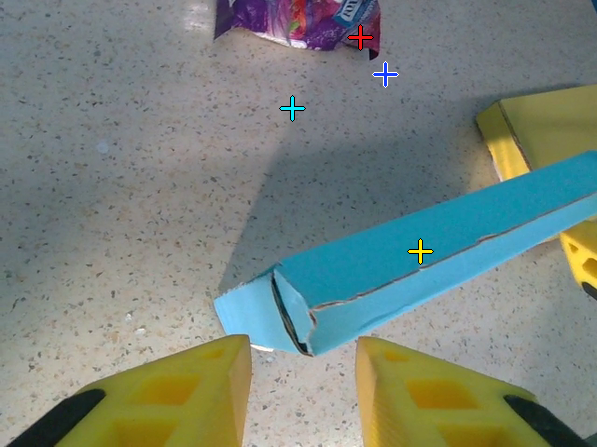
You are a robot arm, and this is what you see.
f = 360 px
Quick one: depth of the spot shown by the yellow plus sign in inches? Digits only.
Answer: 4.8
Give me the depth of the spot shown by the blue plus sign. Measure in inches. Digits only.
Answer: 13.3
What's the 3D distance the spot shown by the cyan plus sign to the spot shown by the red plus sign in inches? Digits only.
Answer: 3.5
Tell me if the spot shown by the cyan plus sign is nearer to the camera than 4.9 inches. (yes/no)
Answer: no
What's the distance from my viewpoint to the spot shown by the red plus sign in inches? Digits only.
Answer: 12.1
